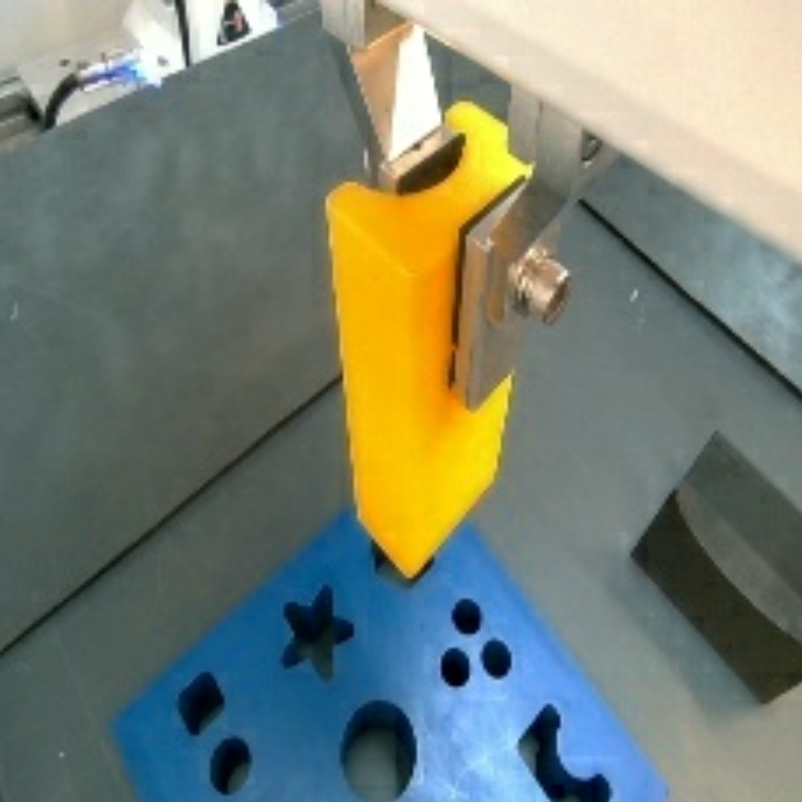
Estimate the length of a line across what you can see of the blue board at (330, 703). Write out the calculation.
True span: about 27.7 cm
Edge pixels: (134, 703), (604, 703)
Span in pixels = 604 - 134 = 470 px
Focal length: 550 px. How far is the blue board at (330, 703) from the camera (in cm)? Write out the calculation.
Depth = focal length * true span / span in pixels = 550 * 27.7 / 470 = 32.4 cm
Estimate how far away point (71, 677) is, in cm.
36.5
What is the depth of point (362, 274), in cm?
12.3
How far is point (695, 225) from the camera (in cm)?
56.8
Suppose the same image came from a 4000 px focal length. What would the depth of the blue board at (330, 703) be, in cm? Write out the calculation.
Depth = focal length * true span / span in pixels = 4000 * 27.7 / 470 = 235.7 cm
